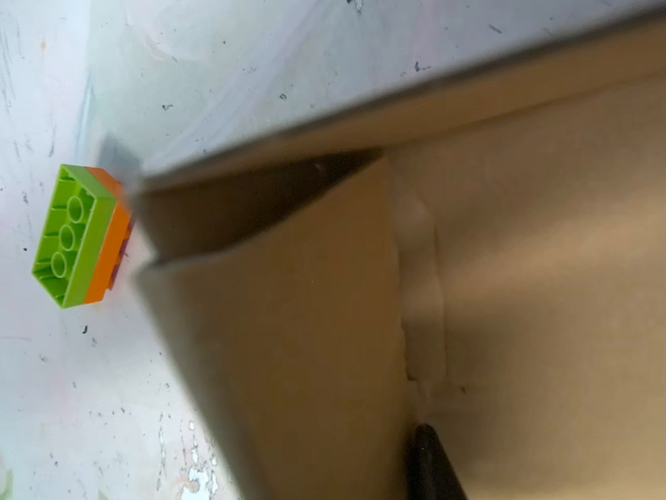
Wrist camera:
TCP aim correction toward the orange underside: Left: 14.2 centimeters; up: 0.7 centimeters.
sideways offset of the green-and-orange toy brick from fingertips: Left: 14.6 centimeters.
TCP approach offset of the orange underside: 11.3 centimeters.
TCP approach distance the green-and-orange toy brick: 10.1 centimeters.
